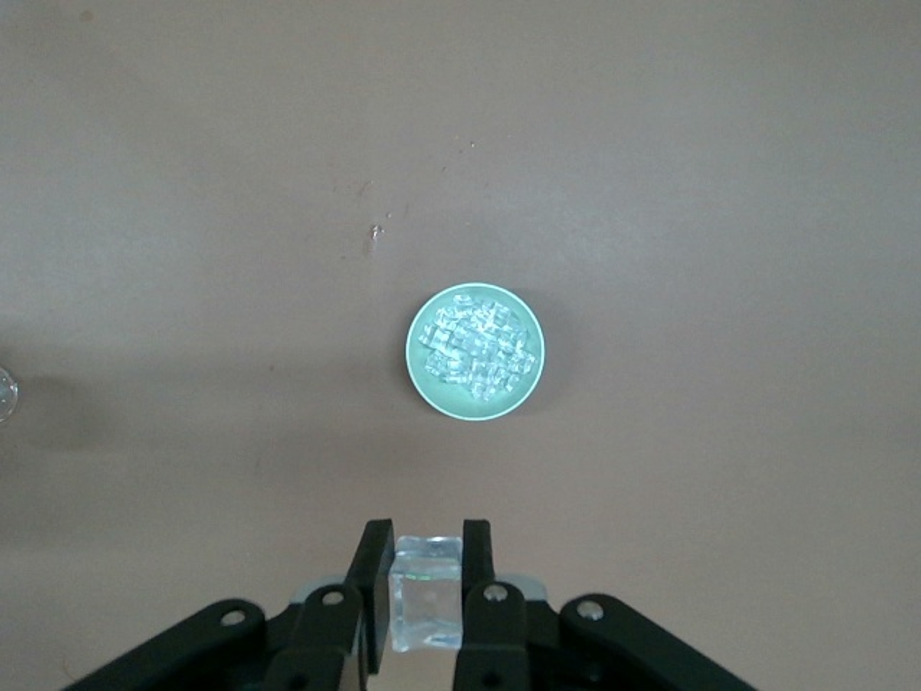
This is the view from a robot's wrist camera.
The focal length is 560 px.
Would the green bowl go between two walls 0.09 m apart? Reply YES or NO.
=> NO.
